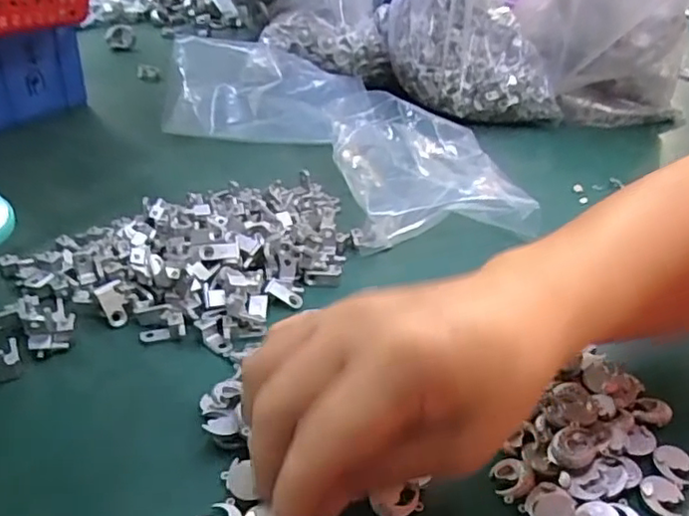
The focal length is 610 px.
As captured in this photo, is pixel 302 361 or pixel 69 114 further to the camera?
pixel 69 114

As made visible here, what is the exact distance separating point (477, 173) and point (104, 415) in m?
0.302

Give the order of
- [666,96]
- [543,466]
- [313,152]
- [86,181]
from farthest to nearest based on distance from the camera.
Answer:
1. [666,96]
2. [313,152]
3. [86,181]
4. [543,466]

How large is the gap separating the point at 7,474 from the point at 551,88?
57.4 centimetres

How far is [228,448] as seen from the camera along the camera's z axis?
0.903 feet

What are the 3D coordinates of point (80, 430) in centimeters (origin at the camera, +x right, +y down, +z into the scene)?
(-11.9, 7.9, 28.4)

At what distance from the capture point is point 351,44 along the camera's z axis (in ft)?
2.233

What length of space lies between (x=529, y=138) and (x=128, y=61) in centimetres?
47.7

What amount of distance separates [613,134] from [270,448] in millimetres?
578

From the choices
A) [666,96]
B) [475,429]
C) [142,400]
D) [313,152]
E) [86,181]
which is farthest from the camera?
[666,96]

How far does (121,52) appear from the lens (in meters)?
0.788

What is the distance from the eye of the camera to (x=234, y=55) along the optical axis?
621 millimetres

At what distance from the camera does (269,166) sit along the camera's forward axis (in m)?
0.562

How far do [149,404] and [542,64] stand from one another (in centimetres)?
52.4

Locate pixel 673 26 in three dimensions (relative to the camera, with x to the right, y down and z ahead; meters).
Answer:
(0.328, -0.229, 0.602)

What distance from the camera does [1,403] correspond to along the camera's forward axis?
29.7 cm

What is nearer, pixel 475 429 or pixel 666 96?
pixel 475 429

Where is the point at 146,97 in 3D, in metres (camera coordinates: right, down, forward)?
(-0.204, -0.166, 0.680)

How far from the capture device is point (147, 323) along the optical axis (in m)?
0.350

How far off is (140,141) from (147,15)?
420 mm

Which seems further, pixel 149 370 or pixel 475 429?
pixel 149 370

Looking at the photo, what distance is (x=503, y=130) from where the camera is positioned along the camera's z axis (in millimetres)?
640

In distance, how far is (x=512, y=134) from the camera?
2.088 feet
